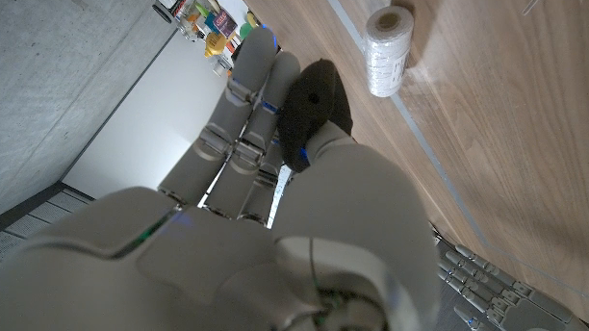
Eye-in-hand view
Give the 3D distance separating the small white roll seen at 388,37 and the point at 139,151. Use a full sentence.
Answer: The small white roll seen at 388,37 and the point at 139,151 sit about 232 centimeters from each other.
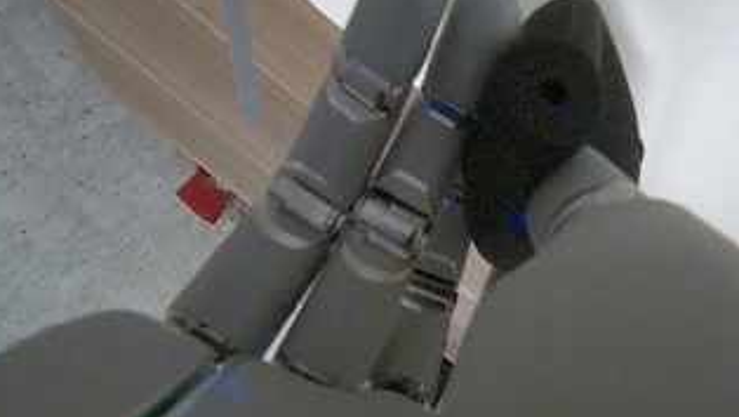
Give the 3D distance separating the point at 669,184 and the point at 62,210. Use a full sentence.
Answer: The point at 669,184 and the point at 62,210 sit about 82 centimeters from each other.
